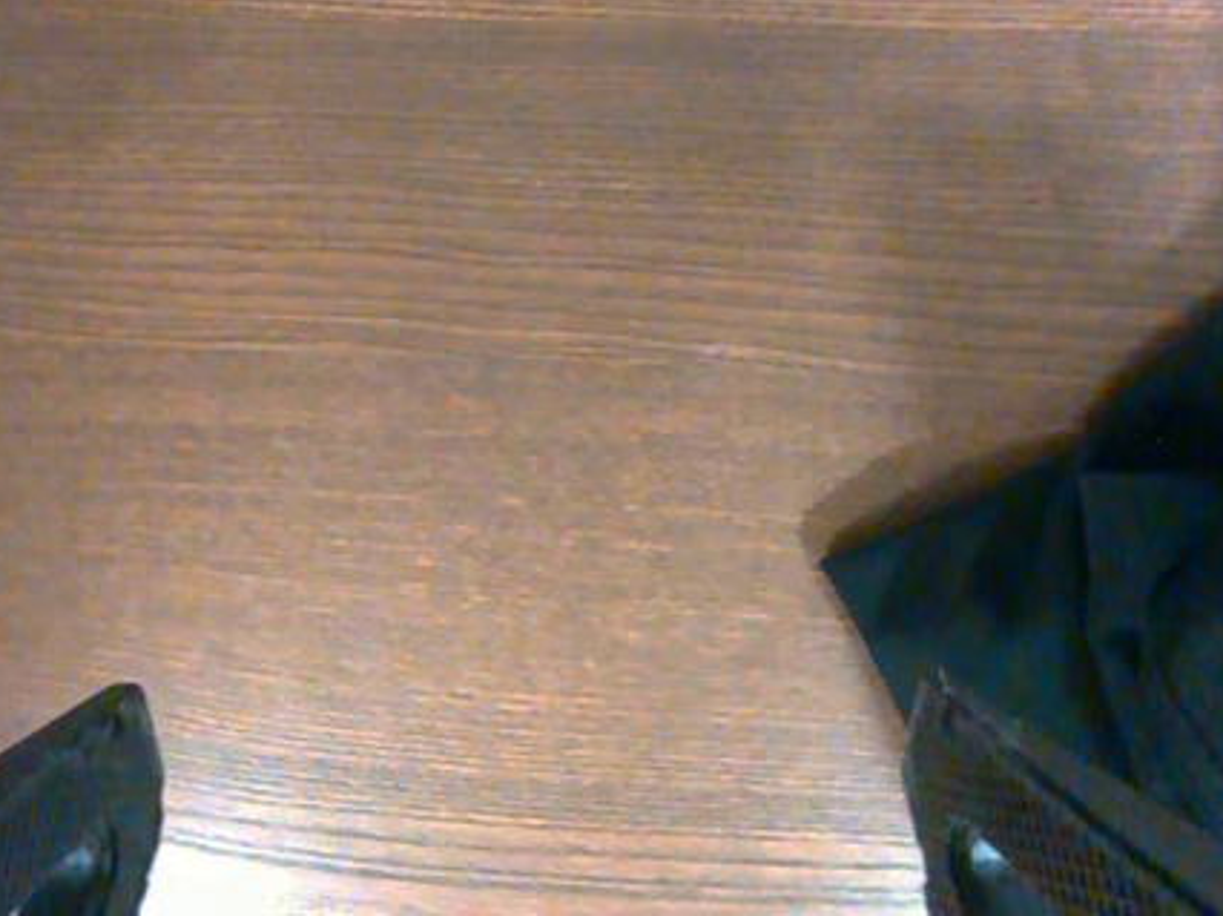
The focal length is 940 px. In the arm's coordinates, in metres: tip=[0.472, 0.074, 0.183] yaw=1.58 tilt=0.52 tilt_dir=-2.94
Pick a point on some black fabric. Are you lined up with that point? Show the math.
Black fabric: at (1184, 598)
Spot straight below the gripper: (602, 542)
Gap right in the image ≈ 0.166 m
Gap up in the image ≈ -0.012 m
Image right, in the arm's axes = (cos(yaw), sin(yaw)) = (cos(1.58), sin(1.58)) = (-0.009, 1.000)
Image up, in the arm's axes = (-sin(yaw), cos(yaw)) = (-1.000, -0.009)
Move = gap right × image right + gap up × image up = 0.166 × (-0.009, 1.000) + (-0.012) × (-1.000, -0.009) = (0.011, 0.166) m
Goal = tip + move = (0.472, 0.074) + (0.011, 0.166) = (0.483, 0.240) m
Length of the move = √(0.011² + 0.166²) = 0.166 m
Lined up (within 0.02 m)? 0.166 ≥ 0.02, so no
